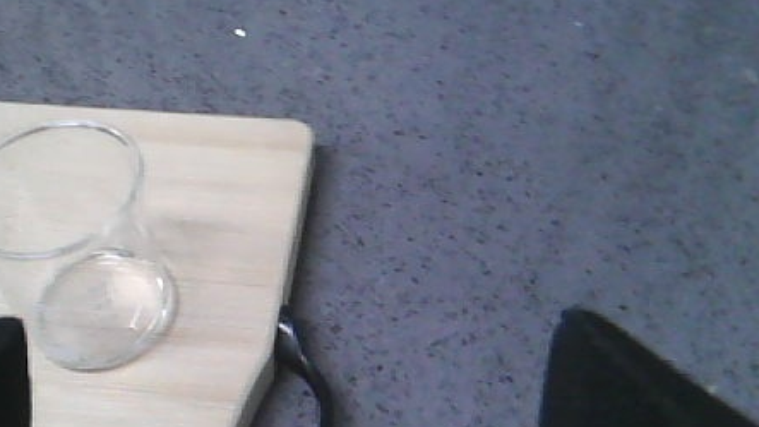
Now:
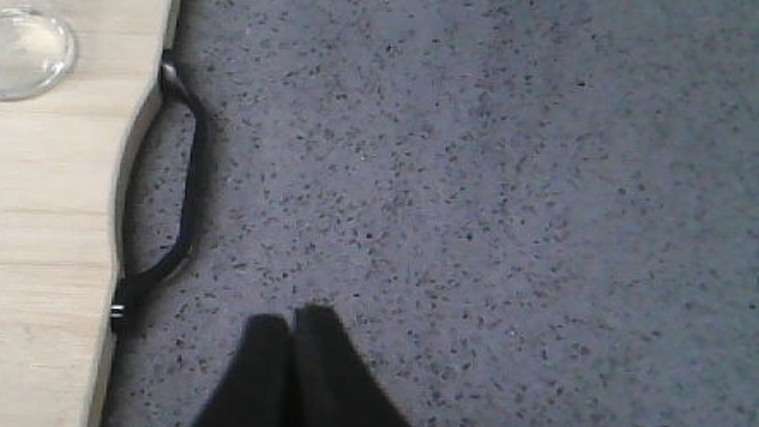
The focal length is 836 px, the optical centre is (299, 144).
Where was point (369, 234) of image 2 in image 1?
out of view
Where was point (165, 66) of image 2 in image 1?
[282, 328]
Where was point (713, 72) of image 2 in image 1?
out of view
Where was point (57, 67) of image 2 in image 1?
[150, 327]
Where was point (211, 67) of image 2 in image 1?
[336, 327]
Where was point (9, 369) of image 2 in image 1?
out of view
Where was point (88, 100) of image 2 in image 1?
[185, 374]
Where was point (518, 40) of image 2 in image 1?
[735, 314]
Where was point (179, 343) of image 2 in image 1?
out of view
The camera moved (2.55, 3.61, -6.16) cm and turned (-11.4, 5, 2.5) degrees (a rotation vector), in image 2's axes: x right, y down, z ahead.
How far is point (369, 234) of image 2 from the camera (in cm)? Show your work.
In image 1: out of view, so can't triangulate
Estimated depth ≈ 29.9 cm
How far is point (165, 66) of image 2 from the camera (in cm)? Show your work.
In image 1: (282, 328)
Lens distortion: small
Corrected for the turn = (282, 328) rotated by (11.4, -5, -2.5) degrees = (214, 161)
Disparity in y = 161 − 66 = 95 px
Pixels from centre = 161 − 144 = 17 px
Depth = (focal length × move down − pixels from centre × move ahead) ÷ disparity = (836 × 3.61 − 17 × (-6.16)) ÷ 95 = (3017.96 − (-104.72)) ÷ 95 = 3122.68 ÷ 95 = 32.9 cm
